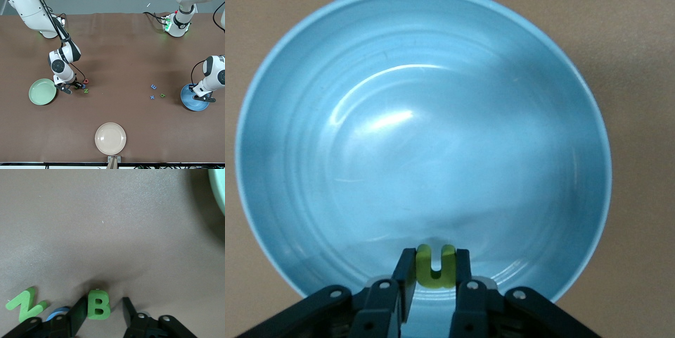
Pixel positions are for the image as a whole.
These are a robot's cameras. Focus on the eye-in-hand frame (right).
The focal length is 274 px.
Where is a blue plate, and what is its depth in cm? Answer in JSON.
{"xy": [365, 140], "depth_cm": 16.1}
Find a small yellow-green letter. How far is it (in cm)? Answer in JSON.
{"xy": [436, 272], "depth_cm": 15.6}
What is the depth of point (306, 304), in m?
0.103
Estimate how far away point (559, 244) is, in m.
0.158
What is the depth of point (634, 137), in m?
0.153
